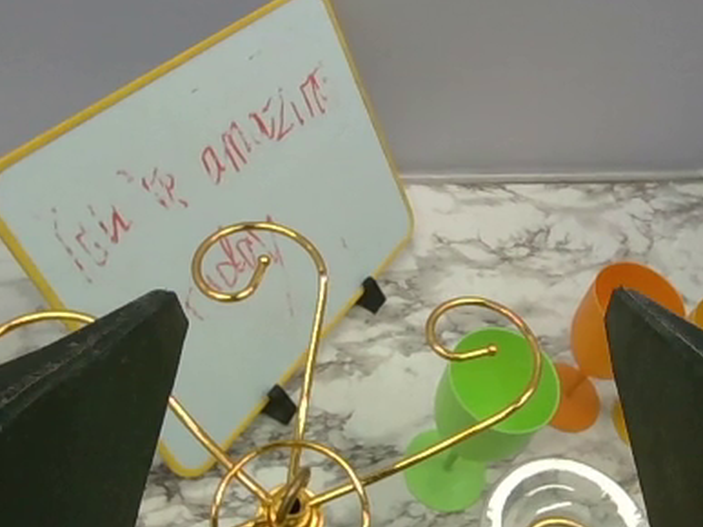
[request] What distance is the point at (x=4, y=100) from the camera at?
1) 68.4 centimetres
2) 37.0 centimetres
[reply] 1)
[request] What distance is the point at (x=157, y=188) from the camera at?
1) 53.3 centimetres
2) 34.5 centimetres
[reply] 1)
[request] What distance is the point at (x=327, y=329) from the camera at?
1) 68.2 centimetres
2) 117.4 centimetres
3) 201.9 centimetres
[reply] 1)
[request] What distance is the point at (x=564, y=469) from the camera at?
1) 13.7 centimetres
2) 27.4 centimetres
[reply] 2)
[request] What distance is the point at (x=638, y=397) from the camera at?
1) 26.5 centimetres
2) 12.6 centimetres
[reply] 2)
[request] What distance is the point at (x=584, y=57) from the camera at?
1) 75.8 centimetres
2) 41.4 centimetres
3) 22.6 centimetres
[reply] 1)
